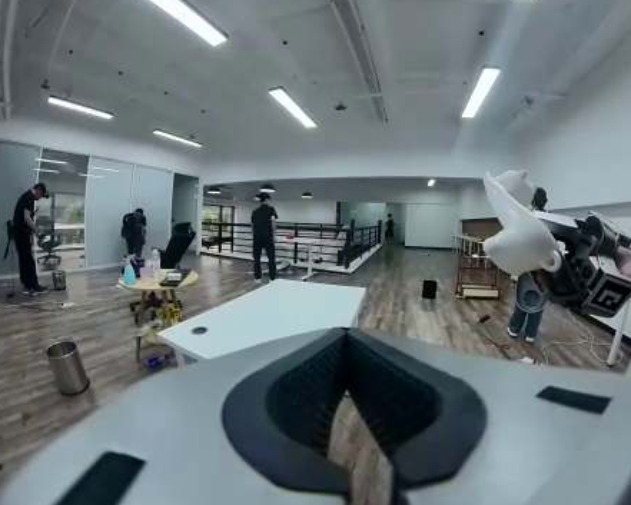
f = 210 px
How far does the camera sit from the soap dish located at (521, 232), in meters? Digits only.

0.189

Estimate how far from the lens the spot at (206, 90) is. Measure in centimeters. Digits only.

344.3

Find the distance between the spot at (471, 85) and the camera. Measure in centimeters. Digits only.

221.1

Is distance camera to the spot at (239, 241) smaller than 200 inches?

No.

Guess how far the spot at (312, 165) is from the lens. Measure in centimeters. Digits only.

468.7

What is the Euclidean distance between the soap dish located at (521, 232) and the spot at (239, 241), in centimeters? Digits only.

650.6

